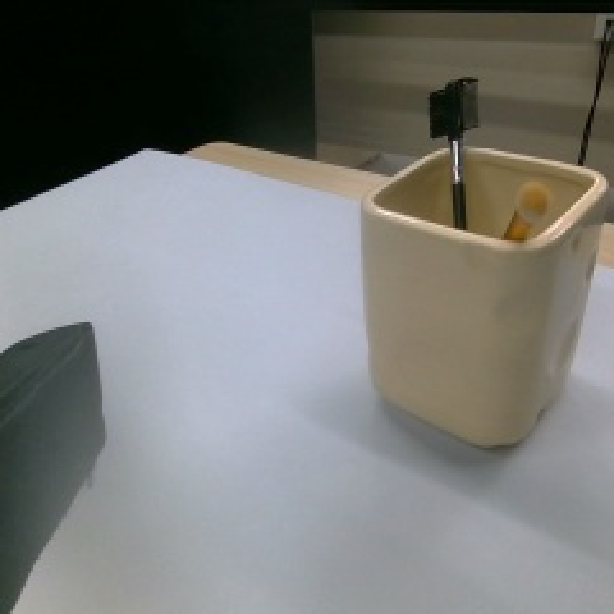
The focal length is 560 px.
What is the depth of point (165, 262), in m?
0.43
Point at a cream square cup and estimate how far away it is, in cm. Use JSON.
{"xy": [479, 305], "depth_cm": 20.6}
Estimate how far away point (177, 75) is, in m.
1.11
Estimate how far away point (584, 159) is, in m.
1.36
